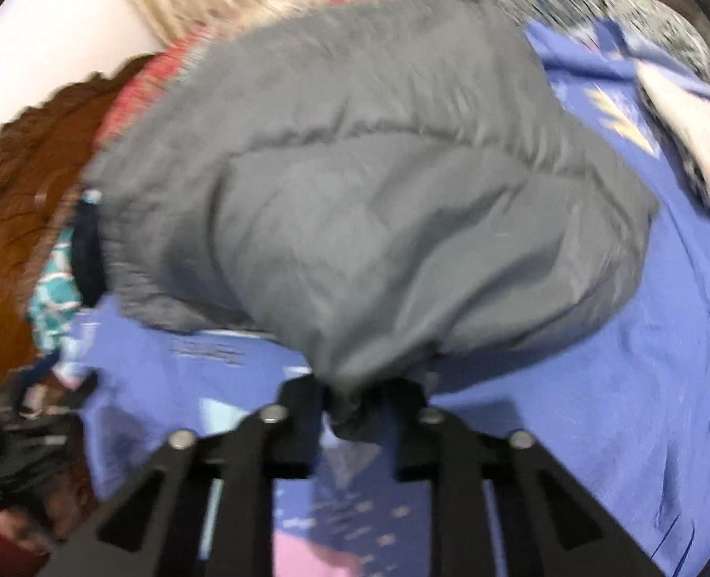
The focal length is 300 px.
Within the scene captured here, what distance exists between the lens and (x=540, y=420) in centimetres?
12.6

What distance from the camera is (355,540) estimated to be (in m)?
0.128

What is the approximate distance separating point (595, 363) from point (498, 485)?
11.7 cm

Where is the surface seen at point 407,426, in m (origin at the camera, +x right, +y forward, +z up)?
(0.015, 0.079, -0.040)

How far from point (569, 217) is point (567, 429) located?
109mm

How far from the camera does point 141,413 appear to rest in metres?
0.226

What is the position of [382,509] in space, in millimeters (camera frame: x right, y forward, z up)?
(16, 135, -126)

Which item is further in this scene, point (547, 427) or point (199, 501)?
point (547, 427)

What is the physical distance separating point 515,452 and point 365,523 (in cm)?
12.3

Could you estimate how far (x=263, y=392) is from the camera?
0.197 metres

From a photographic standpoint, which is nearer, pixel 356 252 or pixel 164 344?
pixel 356 252

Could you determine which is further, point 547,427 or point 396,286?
point 547,427

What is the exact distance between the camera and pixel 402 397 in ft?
0.304

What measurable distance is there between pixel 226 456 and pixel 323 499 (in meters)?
0.121

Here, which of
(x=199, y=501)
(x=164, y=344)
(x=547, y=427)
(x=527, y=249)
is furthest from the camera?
(x=164, y=344)

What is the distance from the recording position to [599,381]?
118 mm

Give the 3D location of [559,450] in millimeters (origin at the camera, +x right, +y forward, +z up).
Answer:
(109, 112, -85)

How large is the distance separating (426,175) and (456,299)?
43 millimetres

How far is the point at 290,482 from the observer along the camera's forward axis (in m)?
0.159

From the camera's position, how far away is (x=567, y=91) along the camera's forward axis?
0.228 m

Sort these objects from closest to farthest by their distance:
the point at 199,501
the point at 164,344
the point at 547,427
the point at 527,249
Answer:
the point at 199,501
the point at 527,249
the point at 547,427
the point at 164,344

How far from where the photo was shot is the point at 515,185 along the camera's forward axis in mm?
96

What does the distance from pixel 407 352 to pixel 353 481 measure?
0.110 metres
